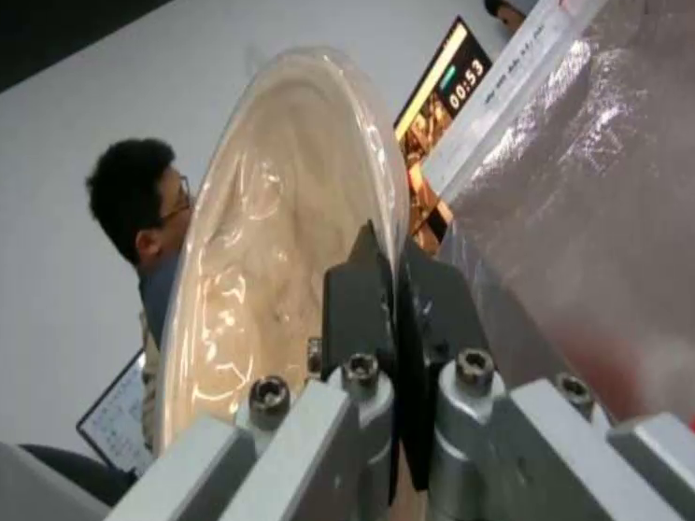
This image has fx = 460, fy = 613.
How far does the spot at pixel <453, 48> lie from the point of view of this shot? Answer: Roughly 4.1 feet
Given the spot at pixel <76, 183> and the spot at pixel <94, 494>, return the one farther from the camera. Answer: The spot at pixel <76, 183>
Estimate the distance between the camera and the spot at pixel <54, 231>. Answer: Roughly 8.7 feet
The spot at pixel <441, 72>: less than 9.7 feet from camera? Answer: Yep
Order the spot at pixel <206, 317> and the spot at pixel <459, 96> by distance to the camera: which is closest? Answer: The spot at pixel <206, 317>
